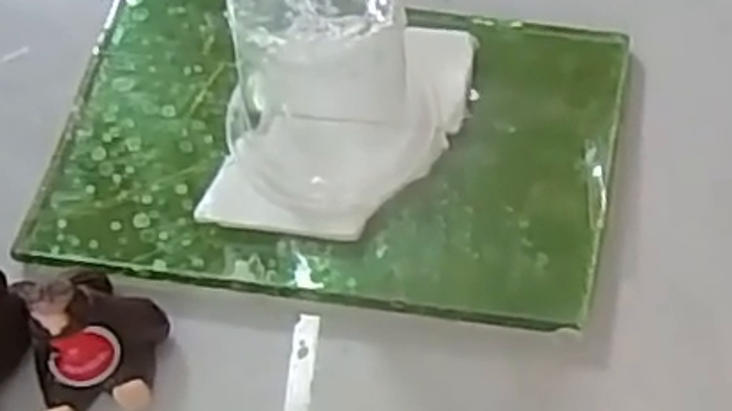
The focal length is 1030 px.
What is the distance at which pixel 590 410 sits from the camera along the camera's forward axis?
172 millimetres

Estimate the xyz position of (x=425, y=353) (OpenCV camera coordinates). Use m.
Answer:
(0.010, 0.025, 0.178)

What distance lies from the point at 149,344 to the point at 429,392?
0.048 metres

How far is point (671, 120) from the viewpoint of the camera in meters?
0.199

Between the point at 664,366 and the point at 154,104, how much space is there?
0.106 metres

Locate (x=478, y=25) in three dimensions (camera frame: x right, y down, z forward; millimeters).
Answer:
(23, -36, 205)

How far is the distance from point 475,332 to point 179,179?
61 millimetres

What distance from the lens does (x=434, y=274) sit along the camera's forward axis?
0.179 meters

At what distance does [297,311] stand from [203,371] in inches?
0.74

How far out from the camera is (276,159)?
189mm

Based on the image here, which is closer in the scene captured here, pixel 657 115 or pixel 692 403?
pixel 692 403

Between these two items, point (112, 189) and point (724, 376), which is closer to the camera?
point (724, 376)

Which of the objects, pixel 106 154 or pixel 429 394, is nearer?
pixel 429 394

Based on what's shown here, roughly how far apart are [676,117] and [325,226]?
0.239 ft

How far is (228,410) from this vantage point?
176 mm

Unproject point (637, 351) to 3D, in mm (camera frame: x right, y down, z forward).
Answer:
(46, 25, 175)

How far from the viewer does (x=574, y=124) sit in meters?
0.193

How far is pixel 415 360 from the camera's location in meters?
0.178

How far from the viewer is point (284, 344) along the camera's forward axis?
18.1 cm

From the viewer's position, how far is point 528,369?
0.176m
